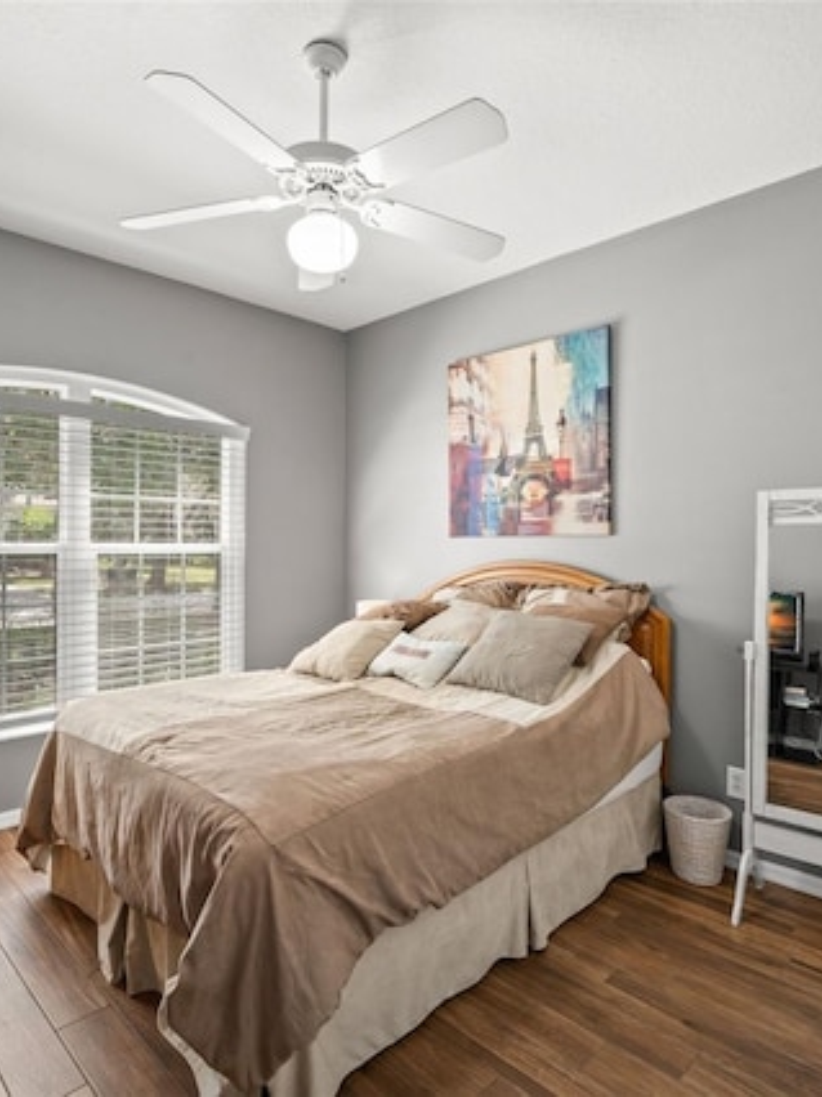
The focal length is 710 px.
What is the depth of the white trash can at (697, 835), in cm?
277.9
